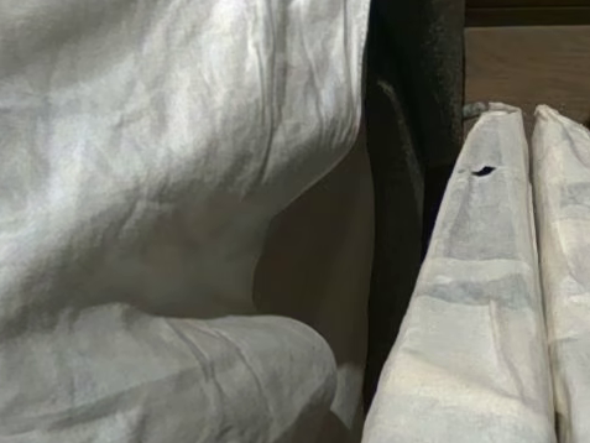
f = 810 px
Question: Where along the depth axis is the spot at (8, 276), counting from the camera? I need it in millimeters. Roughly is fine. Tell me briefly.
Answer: 172 millimetres, roughly.

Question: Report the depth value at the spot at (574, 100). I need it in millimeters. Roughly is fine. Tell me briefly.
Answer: Approximately 830 millimetres.

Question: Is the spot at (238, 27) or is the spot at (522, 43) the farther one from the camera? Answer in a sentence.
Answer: The more distant is the spot at (522, 43).

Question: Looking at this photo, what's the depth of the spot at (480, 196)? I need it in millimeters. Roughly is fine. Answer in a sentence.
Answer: I'd say 107 millimetres.

